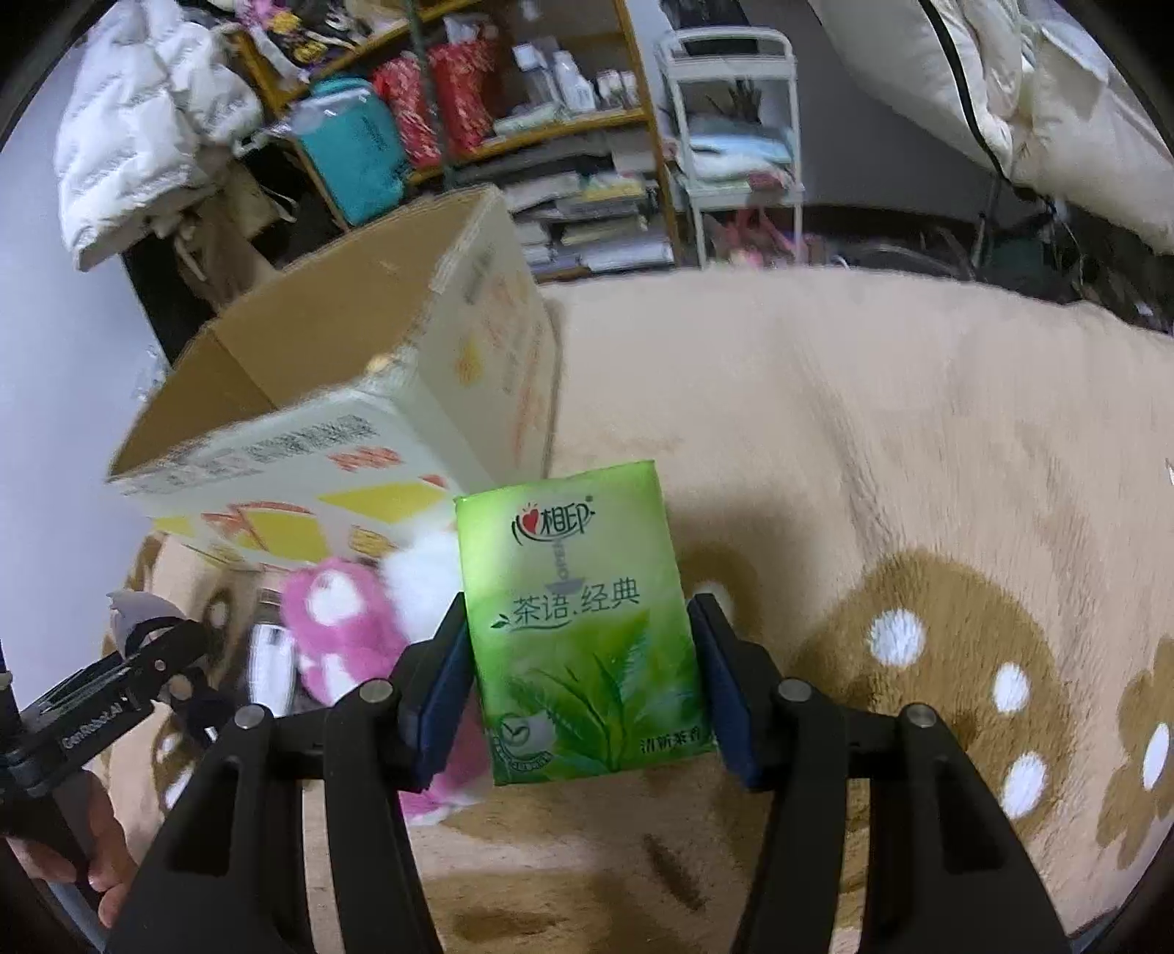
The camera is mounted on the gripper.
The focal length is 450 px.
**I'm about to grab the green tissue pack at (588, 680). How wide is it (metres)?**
About 0.049 metres.

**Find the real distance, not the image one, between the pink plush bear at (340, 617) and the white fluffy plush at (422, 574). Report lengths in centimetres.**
Looks like 3.5 centimetres.

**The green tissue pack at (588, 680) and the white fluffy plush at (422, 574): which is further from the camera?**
The white fluffy plush is deeper.

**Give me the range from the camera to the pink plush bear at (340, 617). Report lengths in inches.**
The pink plush bear at (340, 617) sits about 5.3 inches away.

